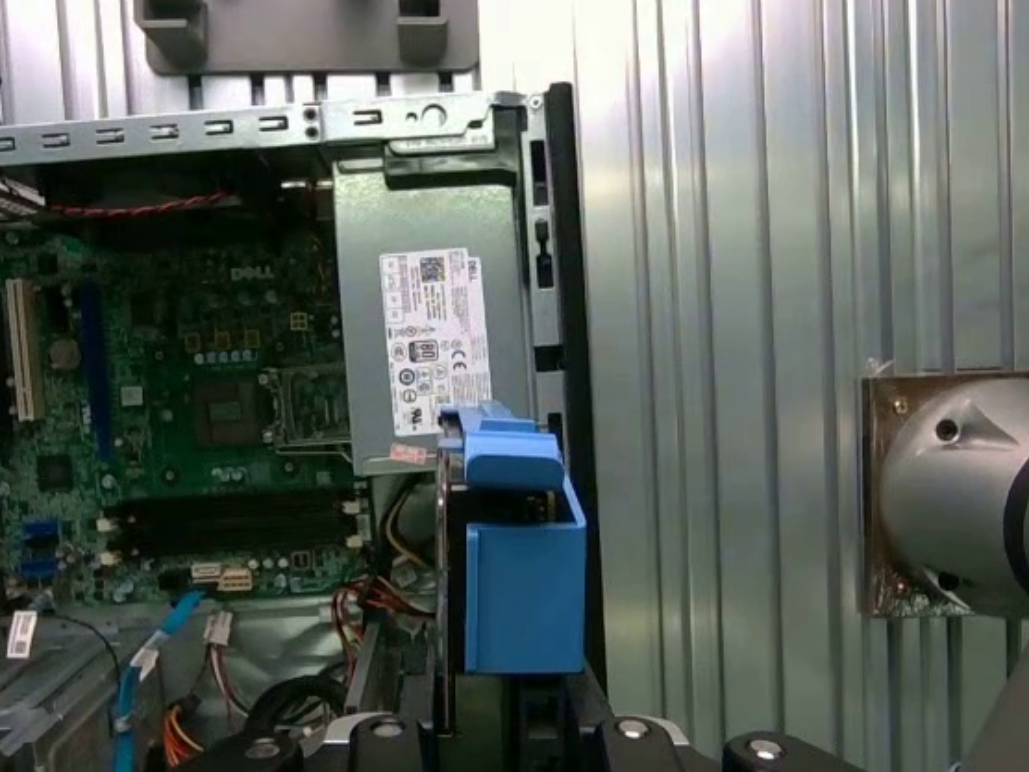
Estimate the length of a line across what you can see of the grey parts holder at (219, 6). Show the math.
Physical size: about 20.2 cm
Edge pixels: (136, 8), (476, 8)
Size in pixels = 476 - 136 = 340 px
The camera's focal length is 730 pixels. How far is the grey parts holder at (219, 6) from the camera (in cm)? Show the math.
Distance from the camera = focal length * physical size / size in pixels = 730 * 20.2 / 340 = 43.4 cm
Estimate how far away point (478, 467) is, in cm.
11.9
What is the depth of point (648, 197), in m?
0.467
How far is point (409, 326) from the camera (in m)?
0.310
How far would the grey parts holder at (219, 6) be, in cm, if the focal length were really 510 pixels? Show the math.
Distance from the camera = focal length * physical size / size in pixels = 510 * 20.2 / 340 = 30.3 cm
